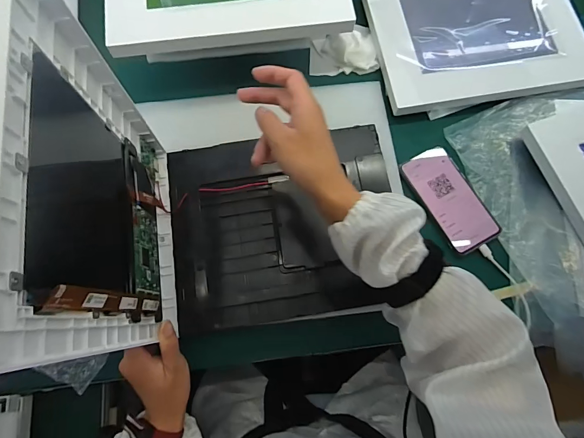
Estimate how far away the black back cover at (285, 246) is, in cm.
46.6
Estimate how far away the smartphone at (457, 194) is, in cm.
49.2
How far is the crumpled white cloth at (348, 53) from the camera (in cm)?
54.3
